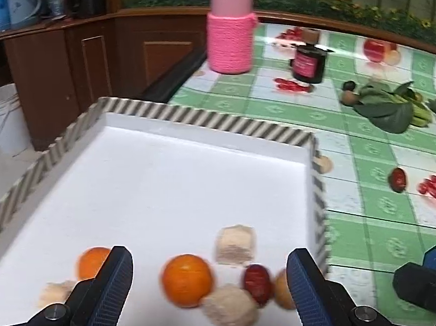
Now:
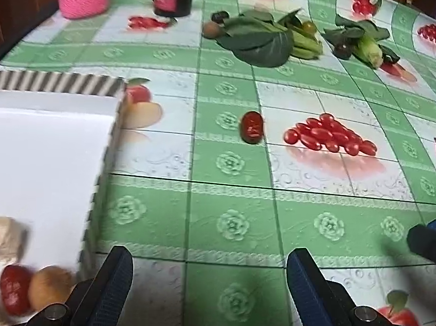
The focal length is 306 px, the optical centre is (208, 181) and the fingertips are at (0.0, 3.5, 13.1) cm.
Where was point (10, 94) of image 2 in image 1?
[207, 131]
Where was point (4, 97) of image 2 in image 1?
[200, 132]
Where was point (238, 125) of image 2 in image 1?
[387, 178]
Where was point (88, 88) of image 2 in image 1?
[282, 137]
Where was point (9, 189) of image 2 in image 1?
[225, 209]
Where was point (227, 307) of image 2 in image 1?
[403, 302]
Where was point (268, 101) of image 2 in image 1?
[402, 161]
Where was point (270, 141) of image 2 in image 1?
[409, 191]
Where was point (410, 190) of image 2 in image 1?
out of view
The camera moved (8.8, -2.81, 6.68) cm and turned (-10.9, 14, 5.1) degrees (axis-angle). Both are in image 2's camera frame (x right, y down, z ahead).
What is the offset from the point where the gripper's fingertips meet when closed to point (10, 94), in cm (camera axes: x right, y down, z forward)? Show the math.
Same point in image 1: (207, 131)
Lens distortion: too large to triangulate
Depth: about 20.8 cm
Right of the camera: about -16.5 cm
Down from the camera: about -7.3 cm
Offset = (right, down, depth) - fingertips = (-16.5, -7.3, 20.8) - (0.0, 3.5, 13.1) = (-16.5, -10.8, 7.7) cm
If I closed now, would that point be between the fingertips? no
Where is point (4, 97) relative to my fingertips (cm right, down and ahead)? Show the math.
Same point in image 1: (200, 132)
Lens distortion: too large to triangulate
Depth: about 20.8 cm
Right of the camera: about -17.2 cm
Down from the camera: about -7.1 cm
Offset = (right, down, depth) - fingertips = (-17.2, -7.1, 20.8) - (0.0, 3.5, 13.1) = (-17.2, -10.6, 7.7) cm
If I closed now, would that point be between the fingertips? no
